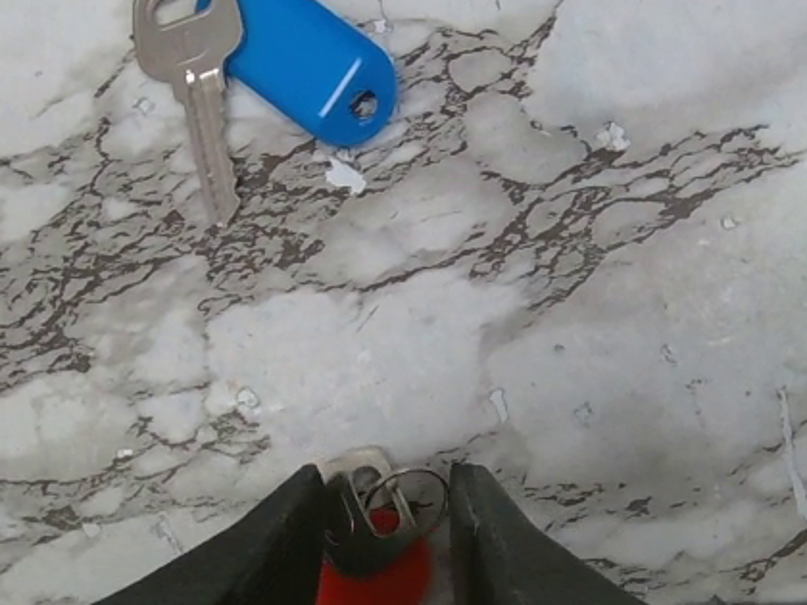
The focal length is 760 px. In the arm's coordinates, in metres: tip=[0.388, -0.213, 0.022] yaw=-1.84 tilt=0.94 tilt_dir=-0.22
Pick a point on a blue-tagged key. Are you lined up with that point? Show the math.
Blue-tagged key: pixel (304, 60)
Where the gripper would land, going straight down: (390, 480)
Gap right in the picture ~ -0.016 m
Gap up in the picture ~ 0.085 m
Picture right, in the arm's axes = (cos(yaw), sin(yaw)) = (cos(-1.84), sin(-1.84)) = (-0.266, -0.964)
Picture up, in the arm's axes = (-sin(yaw), cos(yaw)) = (0.964, -0.266)
Move = gap right * picture right + gap up * picture up = -0.016 * (-0.266, -0.964) + 0.085 * (0.964, -0.266) = (0.086, -0.007) m
Goal = tip + move = (0.388, -0.213) + (0.086, -0.007) = (0.474, -0.220) m
Distance to move = sqrt(0.086**2 + (-0.007)**2) = 0.086 m
Lined up (within 0.02 m)? 0.086 >= 0.02, so no
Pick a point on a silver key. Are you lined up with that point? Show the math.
Silver key: pixel (183, 52)
Where the gripper would land, going straight down: (390, 480)
Gap right in the picture ~ -0.043 m
Gap up in the picture ~ 0.089 m
Picture right, in the arm's axes = (cos(yaw), sin(yaw)) = (cos(-1.84), sin(-1.84)) = (-0.266, -0.964)
Picture up, in the arm's axes = (-sin(yaw), cos(yaw)) = (0.964, -0.266)
Move = gap right * picture right + gap up * picture up = -0.043 * (-0.266, -0.964) + 0.089 * (0.964, -0.266) = (0.097, 0.018) m
Goal = tip + move = (0.388, -0.213) + (0.097, 0.018) = (0.485, -0.195) m
Distance to move = sqrt(0.097**2 + 0.018**2) = 0.099 m
Lined up (within 0.02 m)? 0.099 >= 0.02, so no
